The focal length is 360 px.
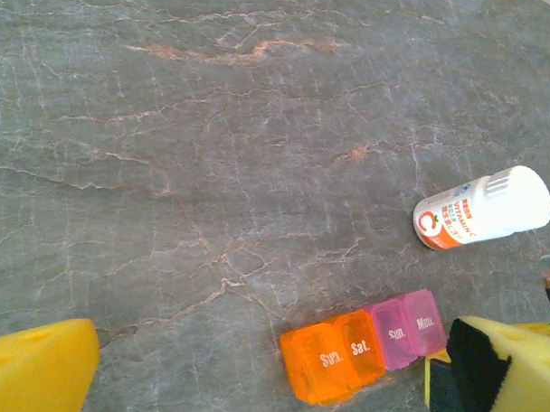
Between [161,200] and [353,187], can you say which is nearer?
[161,200]

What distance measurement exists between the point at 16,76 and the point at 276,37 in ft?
0.61

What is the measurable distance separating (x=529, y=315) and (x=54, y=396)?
0.37 metres

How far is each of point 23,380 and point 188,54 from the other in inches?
9.12

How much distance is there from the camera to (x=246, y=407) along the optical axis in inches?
7.89

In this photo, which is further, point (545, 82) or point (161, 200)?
point (545, 82)

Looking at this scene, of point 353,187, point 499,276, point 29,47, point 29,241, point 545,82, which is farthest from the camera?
point 545,82

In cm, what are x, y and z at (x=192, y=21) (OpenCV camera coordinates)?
(-6.1, -13.6, 25.9)

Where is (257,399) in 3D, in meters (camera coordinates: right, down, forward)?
(-0.010, 0.112, 0.204)

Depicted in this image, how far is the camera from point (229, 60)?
263mm

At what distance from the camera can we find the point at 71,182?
0.20 m

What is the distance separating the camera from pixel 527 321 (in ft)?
1.04

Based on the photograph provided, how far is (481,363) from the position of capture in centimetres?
7.9

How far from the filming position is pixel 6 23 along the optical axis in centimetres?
20.4

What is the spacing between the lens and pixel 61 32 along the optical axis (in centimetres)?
21.7

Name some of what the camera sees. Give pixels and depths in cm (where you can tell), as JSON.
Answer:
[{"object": "containers", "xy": [366, 343], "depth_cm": 21.6}, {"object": "orange band", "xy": [445, 237]}]

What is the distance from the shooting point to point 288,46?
291mm

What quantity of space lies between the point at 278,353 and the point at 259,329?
1.9cm
